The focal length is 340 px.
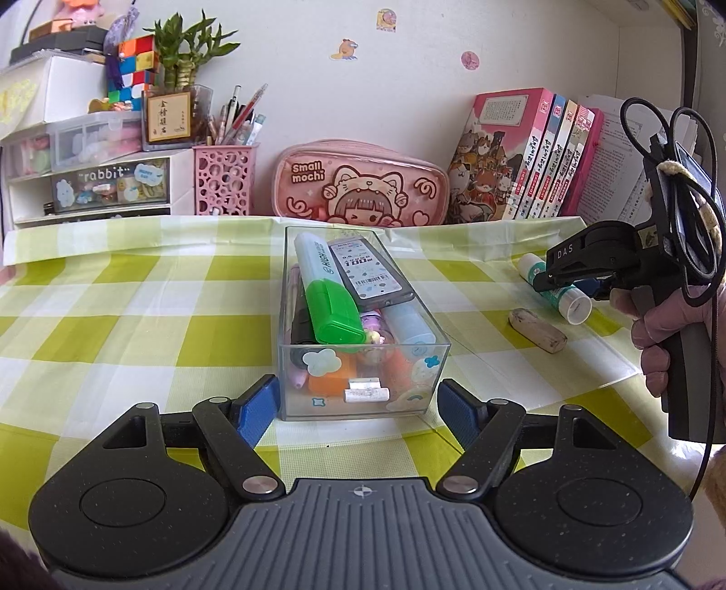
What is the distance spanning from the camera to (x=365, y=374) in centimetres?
14.2

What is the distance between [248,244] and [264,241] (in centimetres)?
1.7

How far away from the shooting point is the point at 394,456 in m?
0.139

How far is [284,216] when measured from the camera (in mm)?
386

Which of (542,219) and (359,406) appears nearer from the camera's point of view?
(359,406)

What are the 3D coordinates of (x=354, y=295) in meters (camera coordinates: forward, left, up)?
(0.183, 0.004, 0.006)

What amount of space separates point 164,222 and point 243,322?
0.149 meters

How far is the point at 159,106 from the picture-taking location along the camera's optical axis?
11.43 inches

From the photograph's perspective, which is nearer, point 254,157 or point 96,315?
point 96,315

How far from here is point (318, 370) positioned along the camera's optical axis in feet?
0.446

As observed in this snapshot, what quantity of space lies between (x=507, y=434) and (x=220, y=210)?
15.73 inches

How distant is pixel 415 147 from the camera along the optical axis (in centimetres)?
46.1

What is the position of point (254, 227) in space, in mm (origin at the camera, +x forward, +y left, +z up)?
(317, 106, 78)

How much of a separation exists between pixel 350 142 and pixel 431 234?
15.9 centimetres

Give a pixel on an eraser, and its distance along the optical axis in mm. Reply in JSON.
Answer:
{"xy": [537, 337], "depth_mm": 234}

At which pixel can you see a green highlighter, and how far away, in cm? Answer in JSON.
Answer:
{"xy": [333, 312], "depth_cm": 15.1}

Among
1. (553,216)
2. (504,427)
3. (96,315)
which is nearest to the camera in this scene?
(504,427)

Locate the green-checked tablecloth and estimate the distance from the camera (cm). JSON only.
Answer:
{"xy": [135, 327], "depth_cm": 19.0}

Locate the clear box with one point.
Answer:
(290, 317)

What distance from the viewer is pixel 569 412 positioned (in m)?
0.083

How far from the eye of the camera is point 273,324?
220 millimetres
